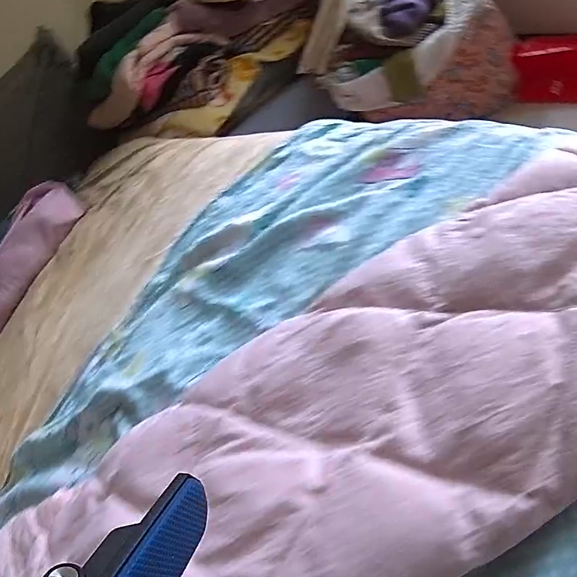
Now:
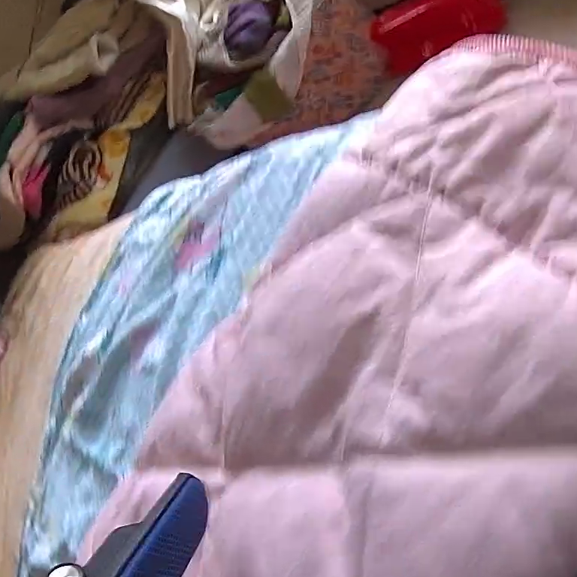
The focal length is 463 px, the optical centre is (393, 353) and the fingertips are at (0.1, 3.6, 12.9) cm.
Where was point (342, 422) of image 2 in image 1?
[565, 285]
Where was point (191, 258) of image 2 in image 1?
[385, 177]
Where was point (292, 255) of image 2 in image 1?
[520, 193]
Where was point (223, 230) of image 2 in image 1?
[423, 165]
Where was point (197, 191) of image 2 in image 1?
[386, 131]
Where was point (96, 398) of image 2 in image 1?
[242, 261]
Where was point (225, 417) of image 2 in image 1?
[457, 274]
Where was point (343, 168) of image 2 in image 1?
[565, 156]
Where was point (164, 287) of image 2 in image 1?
[350, 191]
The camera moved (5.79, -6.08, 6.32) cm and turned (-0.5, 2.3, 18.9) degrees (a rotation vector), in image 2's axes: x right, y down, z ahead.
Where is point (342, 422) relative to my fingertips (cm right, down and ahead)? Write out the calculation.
Same point in image 1: (565, 285)
Lens distortion: small
Corrected for the turn = (565, 285) rotated by (0.5, -2.3, -18.9) degrees = (513, 233)
Shift in y = 233 − 422 = -189 px
Pixels from centre = 233 − 353 = -120 px
Depth = (focal length × move down − pixels from centre × move ahead) / shift = (463 × (-6.08) − (-120) × 6.32) / (-189) = (-2815.04 − (-758.4)) / (-189) = -2056.64 / (-189) = 10.9 cm
Right of the camera = (x − centre x) × depth / focal length = (342 − 393) × 10.9 / 463 = -1.2 cm
Down from the camera = (y − centre y) × depth / focal length = (422 − 353) × 10.9 / 463 = 1.6 cm
From the fingertips = (right, down, depth) − fingertips = (-1.2, 1.6, 10.9) − (0.1, 3.6, 12.9) = (-1.3, -2.0, -2.0) cm
Would the fingertips close on that exact spot? no
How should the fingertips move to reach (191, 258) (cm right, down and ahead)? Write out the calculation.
Same point in image 1: (385, 177)
Lens distortion: too large to triangulate
Depth by eye ≈ 24.5 cm
Right of the camera ≈ -11.6 cm
Down from the camera ≈ -5.4 cm
From the fingertips = (right, down, depth) − fingertips = (-11.6, -5.4, 24.5) − (0.1, 3.6, 12.9) = (-11.7, -9.0, 11.6) cm
Would the fingertips close on that exact spot? no
